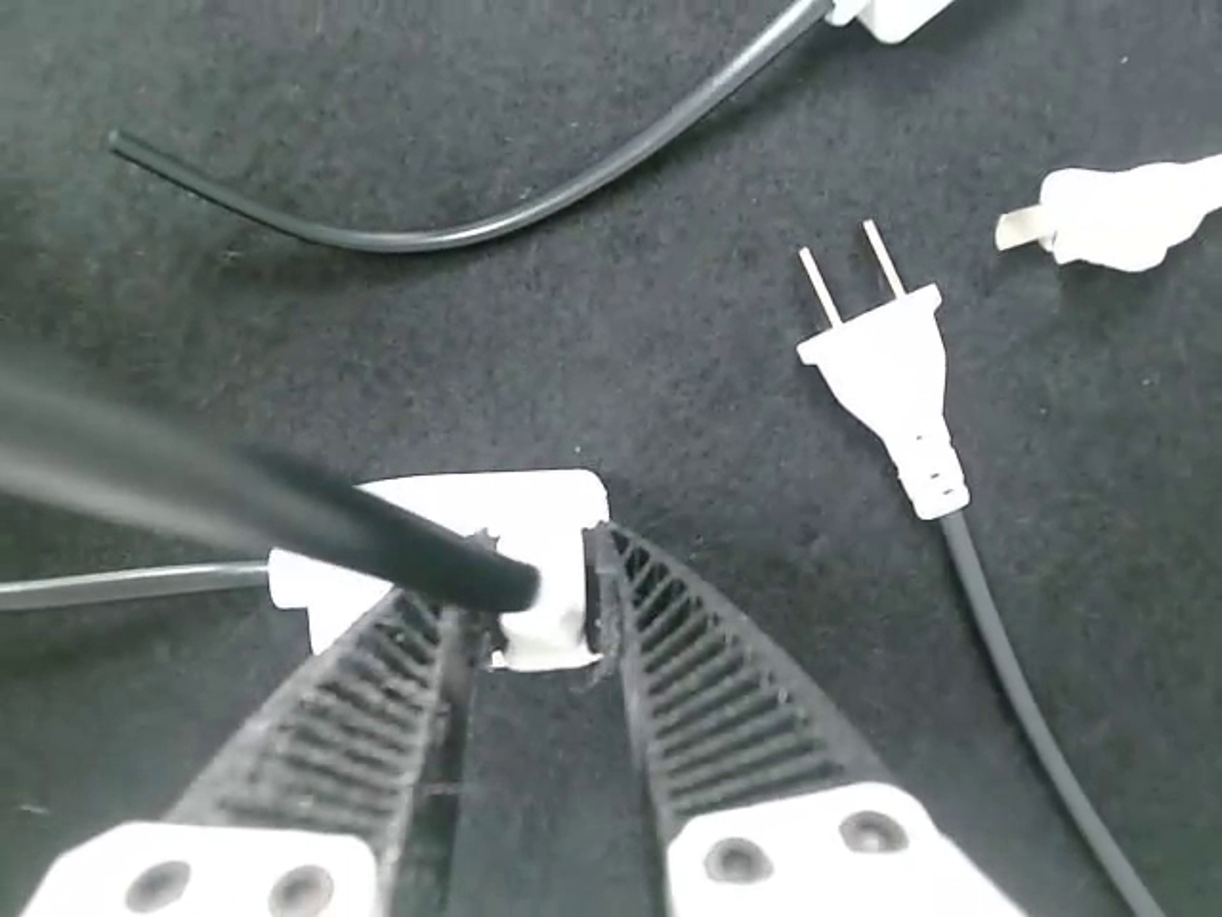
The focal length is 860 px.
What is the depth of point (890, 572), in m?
0.161
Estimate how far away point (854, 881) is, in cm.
7.4
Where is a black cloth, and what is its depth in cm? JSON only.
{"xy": [617, 342], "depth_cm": 16.0}
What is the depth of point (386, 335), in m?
0.160
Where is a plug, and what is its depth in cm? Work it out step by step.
Location: (881, 362)
Edges: (828, 379), (945, 363)
Span in pixels = sqrt((945 - 828)^2 + (379 - 363)^2) = 118 px
Real span: about 2.1 cm
Distance from the camera = focal length * real span / span in pixels = 860 * 2.1 / 118 = 15.3 cm
